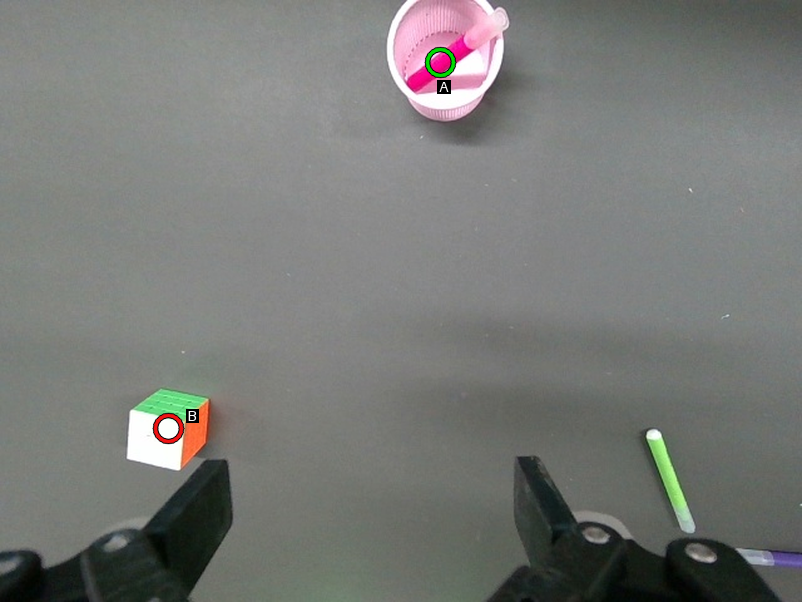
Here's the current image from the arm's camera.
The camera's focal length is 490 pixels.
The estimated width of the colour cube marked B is 9 cm.
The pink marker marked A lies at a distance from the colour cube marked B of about 45 cm.
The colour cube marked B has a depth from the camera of 51 cm.
